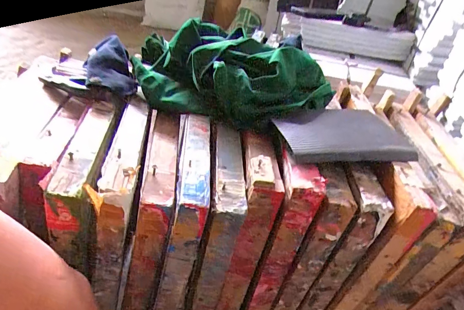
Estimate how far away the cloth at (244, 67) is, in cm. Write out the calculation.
Edges: (133, 56), (328, 103)
Physical size ≈ 36.6 cm
Size in pixels = √((328 − 133)² + (103 − 56)²) = 201 px
Focal length ≈ 320 px
Distance from the camera = focal length × physical size ÷ size in pixels = 320 × 36.6 ÷ 201 = 58.3 cm
